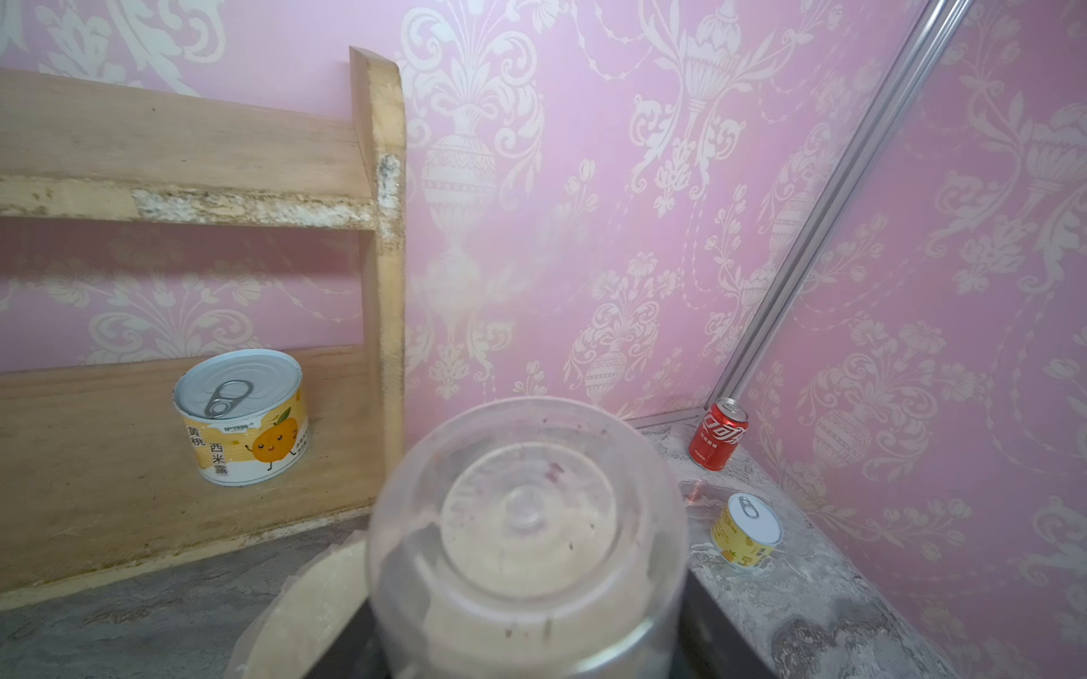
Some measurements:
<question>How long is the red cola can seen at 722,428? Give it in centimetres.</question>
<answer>12.2 cm</answer>
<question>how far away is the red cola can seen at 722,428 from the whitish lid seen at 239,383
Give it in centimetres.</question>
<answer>64.0 cm</answer>
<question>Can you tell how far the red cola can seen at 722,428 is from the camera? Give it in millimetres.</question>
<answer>631 mm</answer>
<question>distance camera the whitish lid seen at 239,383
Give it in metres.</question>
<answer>0.276 m</answer>
